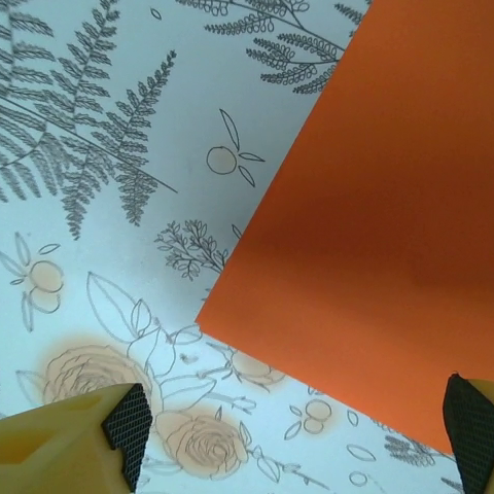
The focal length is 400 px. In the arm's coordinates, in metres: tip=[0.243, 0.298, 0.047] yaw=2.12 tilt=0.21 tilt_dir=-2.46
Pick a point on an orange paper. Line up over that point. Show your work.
Orange paper: pixel (438, 215)
Spot straight below the gripper: (300, 333)
Offset right in the image ≈ 0.041 m
Offset up in the image ≈ 0.038 m
Image right, in the arm's axes = (cos(yaw), sin(yaw)) = (cos(2.12), sin(2.12)) = (-0.522, 0.853)
Image up, in the arm's axes = (-sin(yaw), cos(yaw)) = (-0.853, -0.522)
Move = offset right * image right + offset up * image up = 0.041 * (-0.522, 0.853) + 0.038 * (-0.853, -0.522) = (-0.054, 0.015) m
New position = tip + move = (0.243, 0.298) + (-0.054, 0.015) = (0.189, 0.313) m
Distance to move = sqrt((-0.054)^2 + 0.015^2) = 0.056 m
Lined up before moving (within 0.02 m)? 0.056 >= 0.02, so no
